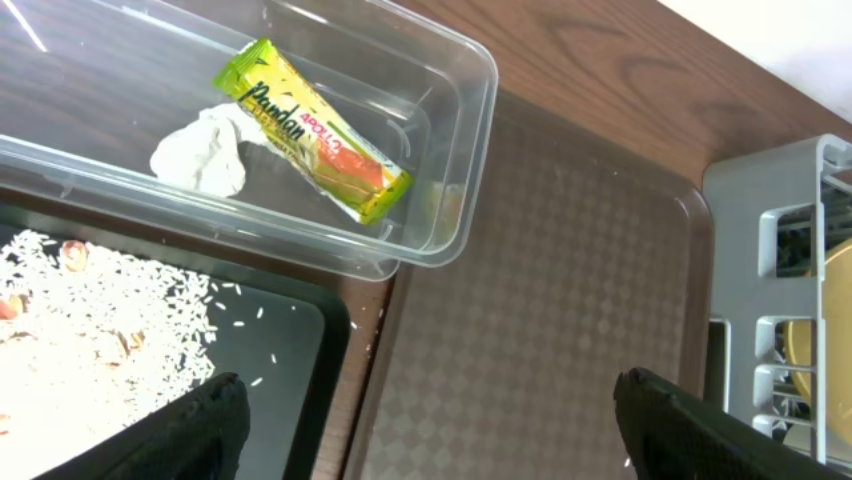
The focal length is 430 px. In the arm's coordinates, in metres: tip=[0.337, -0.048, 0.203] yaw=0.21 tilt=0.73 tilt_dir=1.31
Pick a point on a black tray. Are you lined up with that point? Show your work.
Black tray: pixel (286, 360)
Where the gripper would land if it went straight down: (307, 343)
Offset right in the image ≈ -0.012 m
Offset up in the image ≈ -0.011 m
Image right, in the arm's axes = (cos(yaw), sin(yaw)) = (cos(0.21), sin(0.21)) = (0.978, 0.208)
Image up, in the arm's axes = (-sin(yaw), cos(yaw)) = (-0.208, 0.978)
Move = offset right × image right + offset up × image up = -0.012 × (0.978, 0.208) + (-0.011) × (-0.208, 0.978) = (-0.009, -0.013) m
New position = tip + move = (0.337, -0.048) + (-0.009, -0.013) = (0.328, -0.061) m
Length of the move = √((-0.009)² + (-0.013)²) = 0.016 m
Lined up (within 0.02 m)? 0.016 < 0.02, so yes
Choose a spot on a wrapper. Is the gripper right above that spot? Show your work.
Wrapper: pixel (313, 130)
Where the gripper would land if it went straight down: (307, 343)
Offset right in the image ≈ -0.007 m
Offset up in the image ≈ 0.140 m
Image right, in the arm's axes = (cos(yaw), sin(yaw)) = (cos(0.21), sin(0.21)) = (0.978, 0.208)
Image up, in the arm's axes = (-sin(yaw), cos(yaw)) = (-0.208, 0.978)
Move = offset right × image right + offset up × image up = -0.007 × (0.978, 0.208) + 0.140 × (-0.208, 0.978) = (-0.036, 0.135) m
New position = tip + move = (0.337, -0.048) + (-0.036, 0.135) = (0.301, 0.087) m
Length of the move = √((-0.036)² + 0.135²) = 0.140 m
Lined up (within 0.02 m)? 0.140 ≥ 0.02, so no
